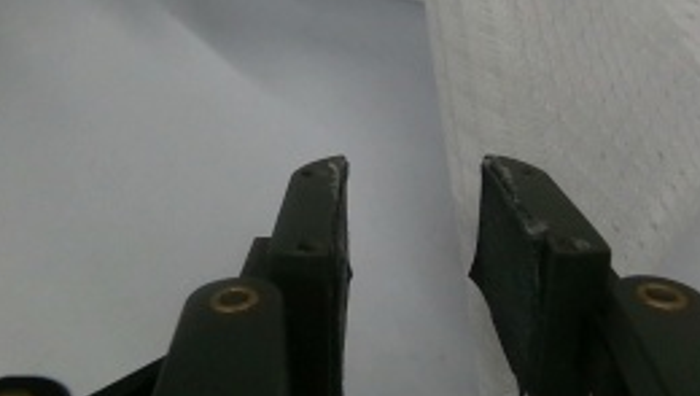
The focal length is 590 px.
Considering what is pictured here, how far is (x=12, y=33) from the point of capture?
0.25 m

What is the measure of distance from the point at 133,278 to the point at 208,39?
93 millimetres

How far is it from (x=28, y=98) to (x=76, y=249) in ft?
0.25

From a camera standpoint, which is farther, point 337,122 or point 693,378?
point 337,122

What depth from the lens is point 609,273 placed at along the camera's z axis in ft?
0.24

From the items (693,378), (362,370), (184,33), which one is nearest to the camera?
(693,378)

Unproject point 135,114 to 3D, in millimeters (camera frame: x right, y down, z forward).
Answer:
(-75, -30, 210)

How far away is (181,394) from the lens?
57mm

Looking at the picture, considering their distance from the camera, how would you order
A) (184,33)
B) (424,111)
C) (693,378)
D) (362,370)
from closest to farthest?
(693,378), (362,370), (424,111), (184,33)

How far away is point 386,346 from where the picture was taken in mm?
151

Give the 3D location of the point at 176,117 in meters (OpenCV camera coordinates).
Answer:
(-0.059, -0.028, 0.204)

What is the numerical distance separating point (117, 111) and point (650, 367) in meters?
0.20

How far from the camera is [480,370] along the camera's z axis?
14.2 cm

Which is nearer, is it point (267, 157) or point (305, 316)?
point (305, 316)

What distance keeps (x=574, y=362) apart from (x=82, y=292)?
15.2cm

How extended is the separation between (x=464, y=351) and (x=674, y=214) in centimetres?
6.2

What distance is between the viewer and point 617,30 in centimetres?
16.5

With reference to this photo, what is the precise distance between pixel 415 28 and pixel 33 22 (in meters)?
0.16

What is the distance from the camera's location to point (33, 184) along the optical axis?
0.21m

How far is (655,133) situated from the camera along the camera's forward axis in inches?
6.11

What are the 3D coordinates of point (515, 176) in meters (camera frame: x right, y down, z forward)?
(0.027, -0.003, 0.092)

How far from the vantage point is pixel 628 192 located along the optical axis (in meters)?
0.14
